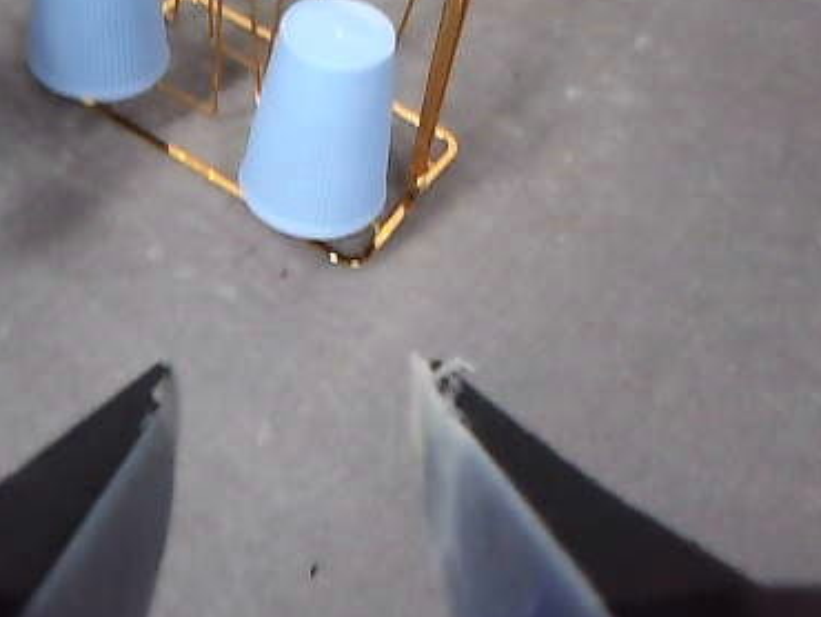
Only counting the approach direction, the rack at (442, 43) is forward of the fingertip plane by 37.8 centimetres.
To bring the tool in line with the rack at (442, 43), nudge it right.
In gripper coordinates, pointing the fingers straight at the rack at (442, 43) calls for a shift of 6.5 centimetres to the right and 3.8 centimetres down.
